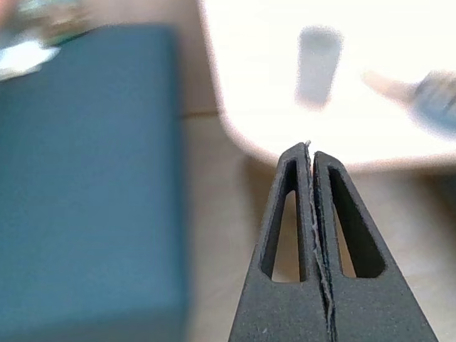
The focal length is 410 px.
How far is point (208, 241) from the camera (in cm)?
132.5
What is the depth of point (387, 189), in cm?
158.9
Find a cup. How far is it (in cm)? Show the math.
Pixel: (318, 66)
Edges: (314, 106), (321, 27)
Size in pixels = sqrt((321 - 314)**2 + (106 - 27)**2) = 79 px
Physical size ~ 12.0 cm
Depth = focal length * physical size / size in pixels = 410 * 12.0 / 79 = 62.3 cm
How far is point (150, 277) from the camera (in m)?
0.738
